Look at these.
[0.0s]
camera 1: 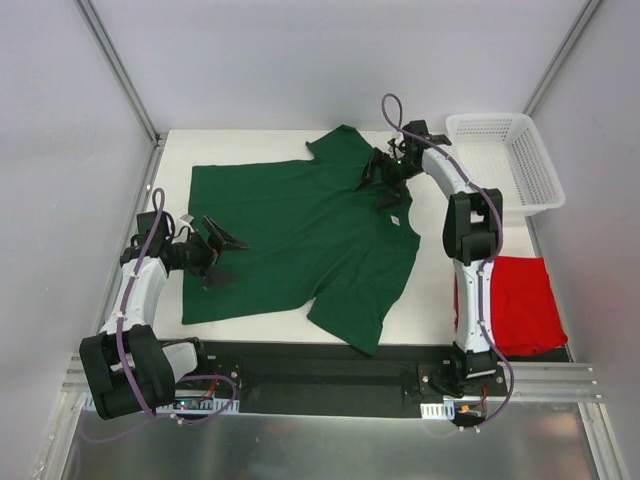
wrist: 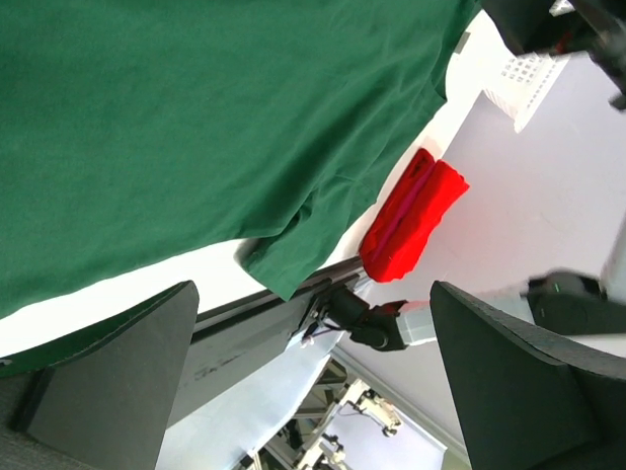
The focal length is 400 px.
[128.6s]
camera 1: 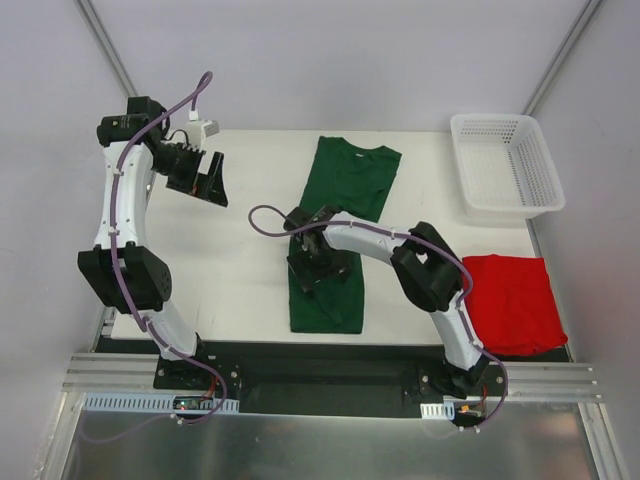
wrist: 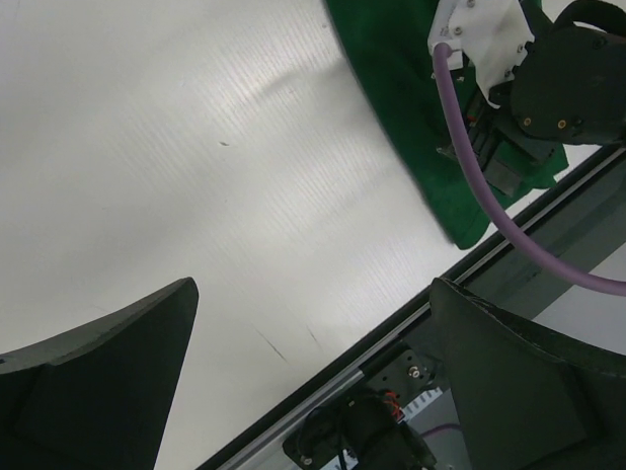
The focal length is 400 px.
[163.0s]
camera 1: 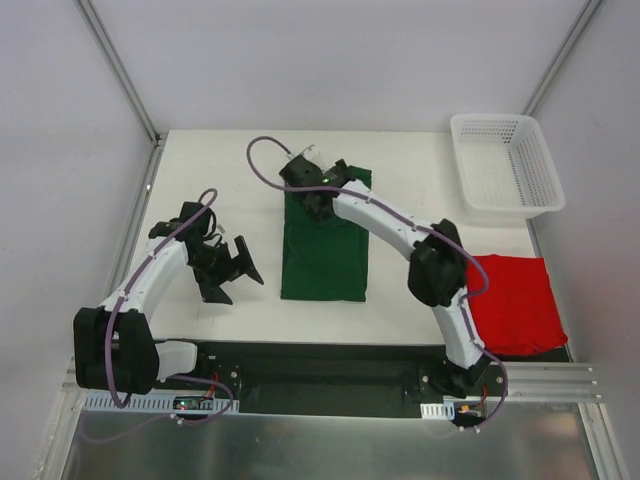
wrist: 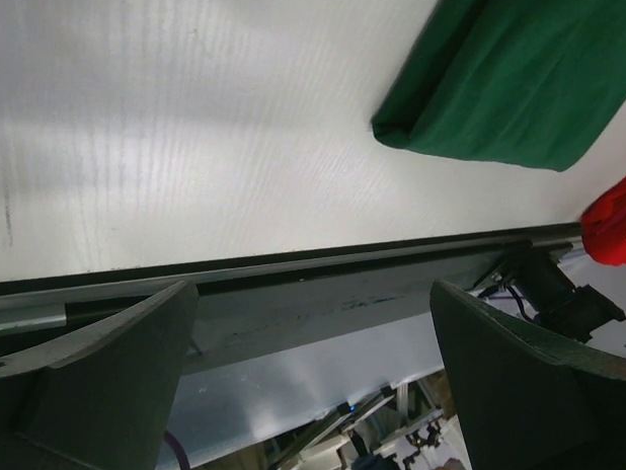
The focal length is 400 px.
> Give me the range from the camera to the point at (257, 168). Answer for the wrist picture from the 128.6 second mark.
Around 0.362 metres.
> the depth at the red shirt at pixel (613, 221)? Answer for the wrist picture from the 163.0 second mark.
Around 0.501 metres.
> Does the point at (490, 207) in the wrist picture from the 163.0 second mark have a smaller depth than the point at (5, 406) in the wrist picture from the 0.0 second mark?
No.
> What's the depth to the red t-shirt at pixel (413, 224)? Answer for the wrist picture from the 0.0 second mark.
Around 0.683 metres.
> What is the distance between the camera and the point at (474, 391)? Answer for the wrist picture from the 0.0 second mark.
Around 0.107 metres.
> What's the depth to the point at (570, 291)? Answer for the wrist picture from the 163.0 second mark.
Around 0.520 metres.
